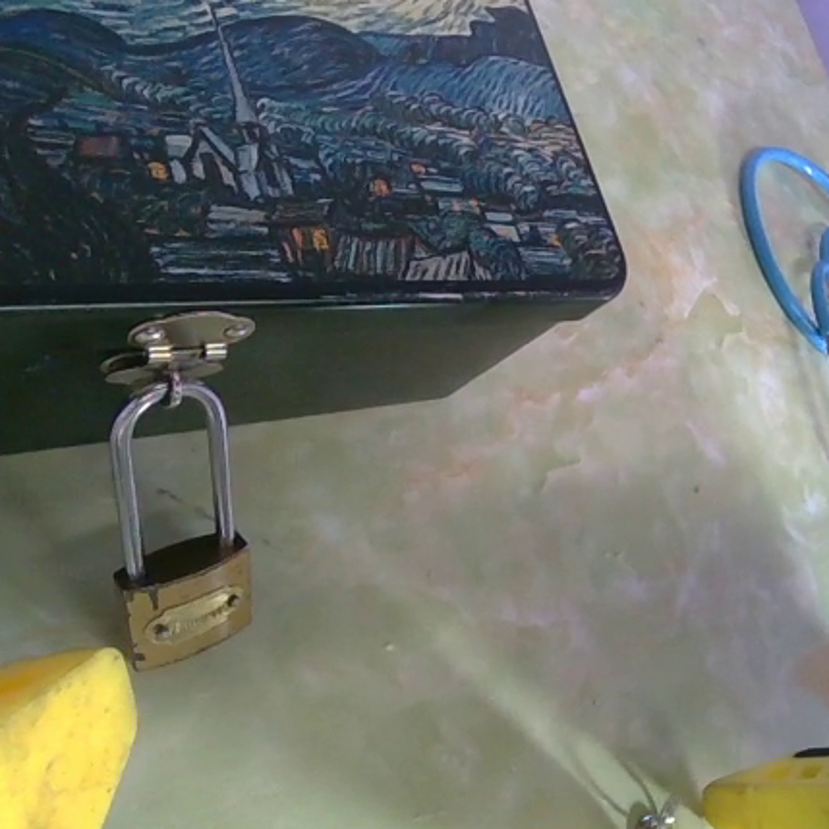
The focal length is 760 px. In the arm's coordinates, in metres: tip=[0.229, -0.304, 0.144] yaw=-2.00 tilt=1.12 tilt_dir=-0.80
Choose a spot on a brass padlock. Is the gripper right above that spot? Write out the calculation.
Brass padlock: pixel (182, 590)
Spot straight below the gripper: (193, 717)
Offset right in the image: about -0.015 m
Offset up in the image: about 0.025 m
Image right, in the arm's axes = (cos(yaw), sin(yaw)) = (cos(-2.00), sin(-2.00)) = (-0.416, -0.909)
Image up, in the arm's axes = (-sin(yaw), cos(yaw)) = (0.909, -0.416)
Move = offset right * image right + offset up * image up = -0.015 * (-0.416, -0.909) + 0.025 * (0.909, -0.416) = (0.029, 0.003) m
Goal = tip + move = (0.229, -0.304) + (0.029, 0.003) = (0.258, -0.301) m
Distance to move = sqrt(0.029^2 + 0.003^2) = 0.029 m
Lined up (within 0.02 m)? 0.029 >= 0.02, so no
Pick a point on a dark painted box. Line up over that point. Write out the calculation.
Dark painted box: pixel (315, 140)
Spot straight below the gripper: (193, 717)
Offset right in the image: about -0.022 m (as if seen from straight overhead; perspective puts the point's pixel right of the landing spot)
Offset up in the image: about 0.109 m
Image right, in the arm's axes = (cos(yaw), sin(yaw)) = (cos(-2.00), sin(-2.00)) = (-0.416, -0.909)
Image up, in the arm's axes = (-sin(yaw), cos(yaw)) = (0.909, -0.416)
Move = offset right * image right + offset up * image up = -0.022 * (-0.416, -0.909) + 0.109 * (0.909, -0.416) = (0.108, -0.025) m
Goal = tip + move = (0.229, -0.304) + (0.108, -0.025) = (0.337, -0.329) m
Distance to move = sqrt(0.108^2 + (-0.025)^2) = 0.111 m
Lined up before moving (within 0.02 m)? 0.111 >= 0.02, so no
